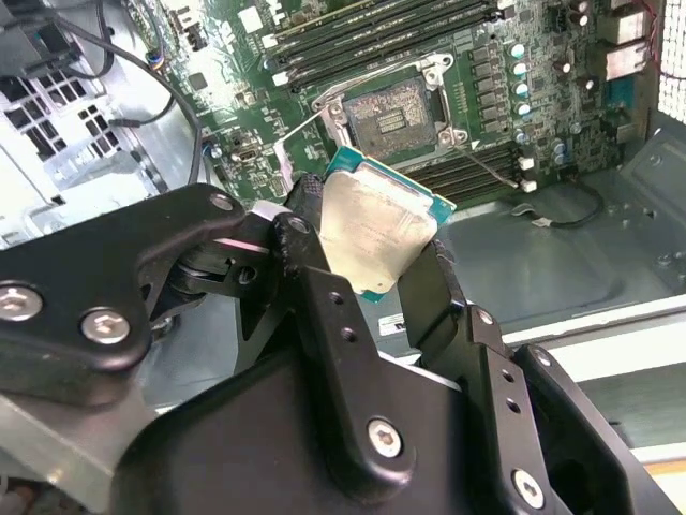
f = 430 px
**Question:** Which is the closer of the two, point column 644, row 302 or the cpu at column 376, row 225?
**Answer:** cpu at column 376, row 225

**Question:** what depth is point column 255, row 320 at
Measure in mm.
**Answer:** 107

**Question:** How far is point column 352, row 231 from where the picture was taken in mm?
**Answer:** 148

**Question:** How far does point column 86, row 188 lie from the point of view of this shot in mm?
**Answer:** 259

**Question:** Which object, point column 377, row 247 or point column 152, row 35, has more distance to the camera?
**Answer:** point column 152, row 35

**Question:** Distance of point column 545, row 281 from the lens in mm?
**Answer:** 268

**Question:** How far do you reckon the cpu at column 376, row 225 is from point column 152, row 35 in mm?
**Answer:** 238

